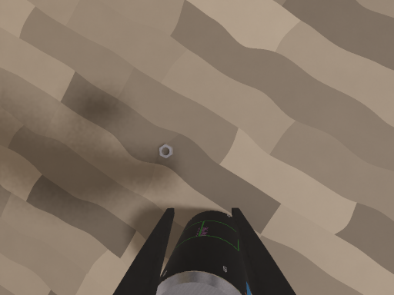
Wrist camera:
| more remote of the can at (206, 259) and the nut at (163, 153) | The nut. |
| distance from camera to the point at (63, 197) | 29.1 cm. |
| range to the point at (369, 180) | 24.2 cm. |
